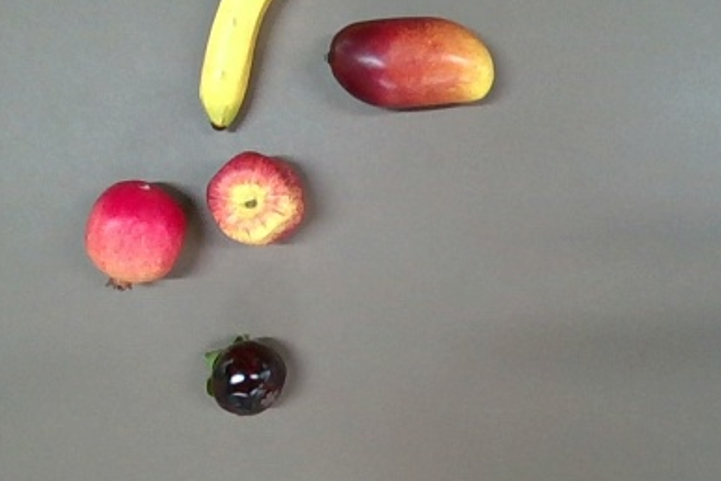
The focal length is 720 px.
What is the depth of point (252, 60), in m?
0.577
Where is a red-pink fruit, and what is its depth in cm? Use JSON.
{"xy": [138, 230], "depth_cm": 53.5}
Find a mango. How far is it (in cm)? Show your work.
Position in the image: (414, 62)
Edge pixels: (328, 63), (494, 63)
Size in pixels = 494 − 328 = 166 px
Real size ≈ 12.2 cm
Depth = focal length × real size ÷ size in pixels = 720 × 12.2 ÷ 166 = 52.9 cm
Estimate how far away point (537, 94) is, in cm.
56.6
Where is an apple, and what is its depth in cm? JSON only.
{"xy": [258, 196], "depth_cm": 52.9}
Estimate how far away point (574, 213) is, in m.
0.579
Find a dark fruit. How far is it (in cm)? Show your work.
Position in the image: (244, 375)
Edge pixels: (235, 414), (259, 342)
Size in pixels = √((259 − 235)² + (414 − 342)²) = 76 px
Real size ≈ 6.0 cm
Depth = focal length × real size ÷ size in pixels = 720 × 6.0 ÷ 76 = 56.8 cm
